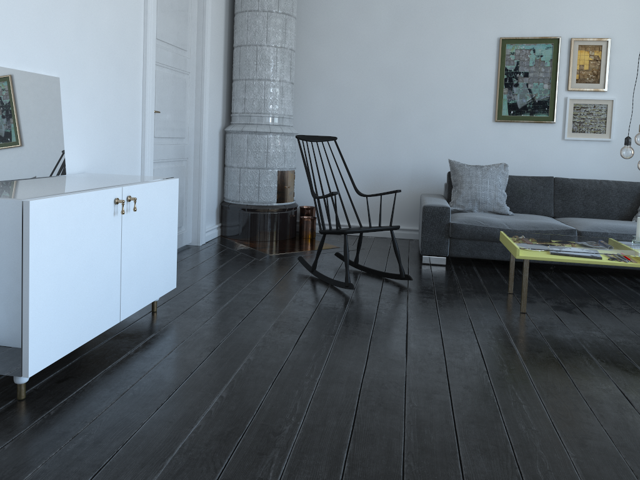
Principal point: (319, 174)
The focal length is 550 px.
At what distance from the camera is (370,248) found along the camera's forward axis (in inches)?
198

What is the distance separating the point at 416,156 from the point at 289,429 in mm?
3978

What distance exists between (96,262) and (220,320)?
0.86 metres

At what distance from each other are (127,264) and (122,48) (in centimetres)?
155

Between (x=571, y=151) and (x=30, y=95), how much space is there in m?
4.65

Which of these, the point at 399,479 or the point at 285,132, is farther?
the point at 285,132

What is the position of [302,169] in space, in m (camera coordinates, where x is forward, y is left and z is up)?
(5.74, 0.19, 0.05)

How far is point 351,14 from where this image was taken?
557cm

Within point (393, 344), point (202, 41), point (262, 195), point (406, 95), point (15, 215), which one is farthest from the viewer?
point (406, 95)

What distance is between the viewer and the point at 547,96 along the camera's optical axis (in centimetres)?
530

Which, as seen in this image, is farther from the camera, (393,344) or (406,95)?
(406,95)

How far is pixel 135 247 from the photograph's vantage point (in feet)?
8.47

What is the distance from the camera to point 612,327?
10.0 feet

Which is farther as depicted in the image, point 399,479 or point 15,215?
point 15,215

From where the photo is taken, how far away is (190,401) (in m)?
2.02

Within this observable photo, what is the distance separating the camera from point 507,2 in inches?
209

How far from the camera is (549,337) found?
9.29ft

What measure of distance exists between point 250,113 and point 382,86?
138 centimetres

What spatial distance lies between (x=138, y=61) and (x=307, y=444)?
108 inches

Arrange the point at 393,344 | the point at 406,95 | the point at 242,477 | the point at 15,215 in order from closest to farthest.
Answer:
the point at 242,477 < the point at 15,215 < the point at 393,344 < the point at 406,95

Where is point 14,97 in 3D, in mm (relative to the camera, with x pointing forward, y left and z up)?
(2510, 1392, 349)

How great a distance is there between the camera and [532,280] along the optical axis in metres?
4.04

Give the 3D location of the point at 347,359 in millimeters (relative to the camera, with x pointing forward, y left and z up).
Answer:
(2462, -124, -826)
